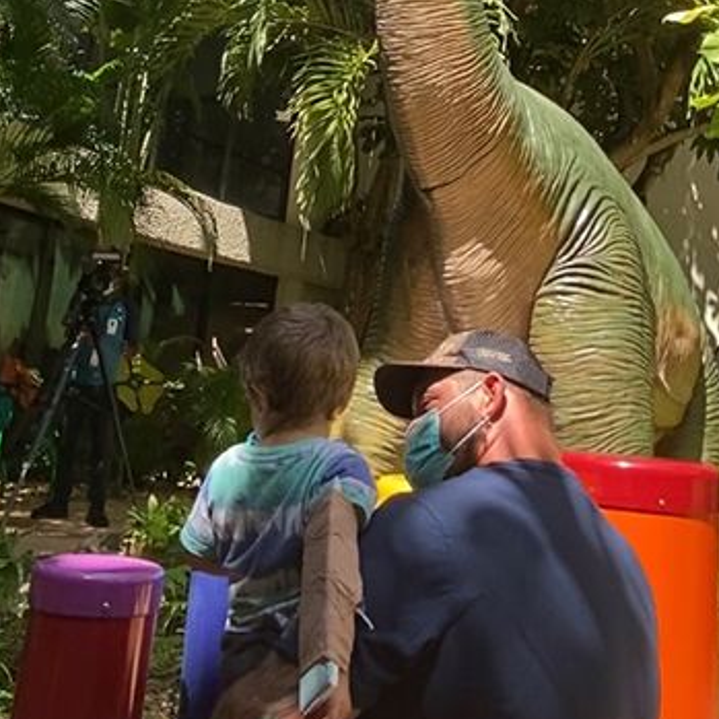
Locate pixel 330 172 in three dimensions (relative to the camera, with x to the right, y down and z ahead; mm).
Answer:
(-177, -1170, 6361)

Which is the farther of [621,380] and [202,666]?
[621,380]

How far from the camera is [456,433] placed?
1.16 meters

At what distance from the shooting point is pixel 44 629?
1816mm

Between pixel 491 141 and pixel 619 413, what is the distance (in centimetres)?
86

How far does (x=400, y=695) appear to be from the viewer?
0.95m

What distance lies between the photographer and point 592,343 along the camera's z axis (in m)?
2.91

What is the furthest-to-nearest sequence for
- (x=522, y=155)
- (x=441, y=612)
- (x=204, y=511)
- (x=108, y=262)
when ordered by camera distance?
(x=108, y=262), (x=522, y=155), (x=204, y=511), (x=441, y=612)

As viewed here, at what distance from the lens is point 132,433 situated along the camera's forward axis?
27.8 feet

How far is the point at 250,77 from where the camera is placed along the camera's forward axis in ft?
22.6

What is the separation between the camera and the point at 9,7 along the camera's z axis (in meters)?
5.67

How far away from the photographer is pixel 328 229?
38.3 ft

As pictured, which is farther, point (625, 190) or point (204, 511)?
point (625, 190)

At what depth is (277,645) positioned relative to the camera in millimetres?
1094

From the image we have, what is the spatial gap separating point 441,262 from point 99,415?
4.04 metres

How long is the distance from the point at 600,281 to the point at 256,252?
313 inches

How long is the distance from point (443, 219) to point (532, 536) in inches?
76.0

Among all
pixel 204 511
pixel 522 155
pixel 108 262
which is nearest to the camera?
pixel 204 511

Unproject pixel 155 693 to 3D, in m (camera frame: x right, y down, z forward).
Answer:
(-0.65, 1.06, 3.30)

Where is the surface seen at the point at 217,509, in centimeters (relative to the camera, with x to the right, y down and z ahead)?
(-24, 25, 173)

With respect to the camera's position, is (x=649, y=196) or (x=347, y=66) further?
(x=649, y=196)

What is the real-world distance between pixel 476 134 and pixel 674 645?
140 centimetres

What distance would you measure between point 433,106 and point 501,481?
6.12 ft
